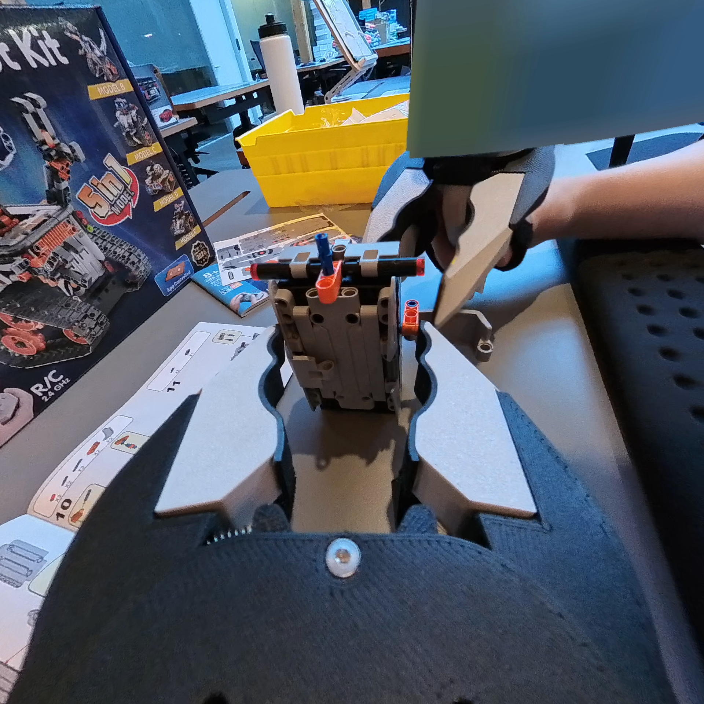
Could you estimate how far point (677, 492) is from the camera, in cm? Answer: Approximately 13.7 centimeters.
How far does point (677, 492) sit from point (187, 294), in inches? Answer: Approximately 16.6 inches.
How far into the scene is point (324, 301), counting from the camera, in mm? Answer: Approximately 121 millimeters.
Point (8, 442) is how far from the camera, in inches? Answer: Approximately 9.0 inches.
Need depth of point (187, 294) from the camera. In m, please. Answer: Approximately 0.345 meters.
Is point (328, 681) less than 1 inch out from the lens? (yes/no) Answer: No.
